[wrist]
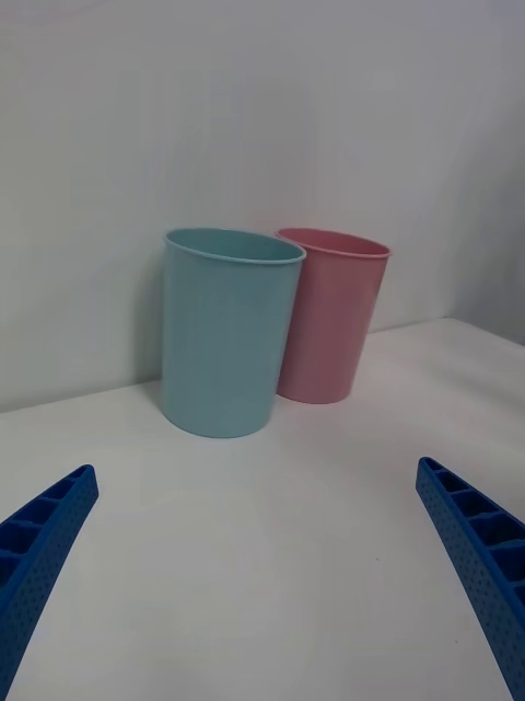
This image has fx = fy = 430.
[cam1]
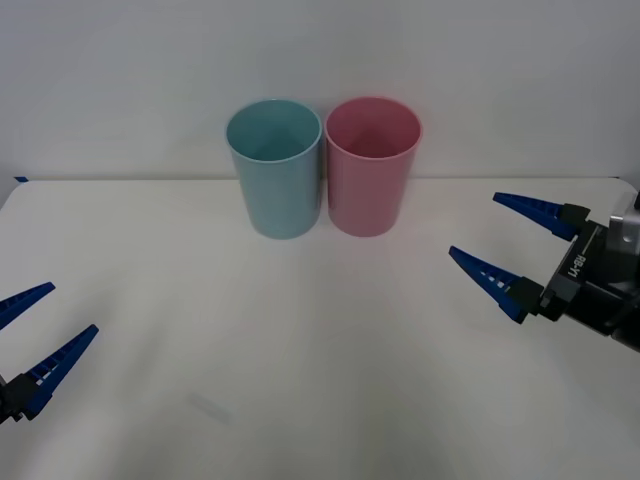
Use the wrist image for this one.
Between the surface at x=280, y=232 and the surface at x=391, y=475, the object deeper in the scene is the surface at x=280, y=232.
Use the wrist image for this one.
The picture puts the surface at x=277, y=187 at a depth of 61.7cm.
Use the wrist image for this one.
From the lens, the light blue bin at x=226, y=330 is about 45.2cm away.
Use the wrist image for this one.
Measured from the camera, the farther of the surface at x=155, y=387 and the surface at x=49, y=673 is the surface at x=155, y=387.
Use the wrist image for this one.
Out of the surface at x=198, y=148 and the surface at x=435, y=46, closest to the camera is the surface at x=198, y=148.
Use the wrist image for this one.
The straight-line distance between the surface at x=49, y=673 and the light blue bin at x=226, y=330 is 30.6cm.
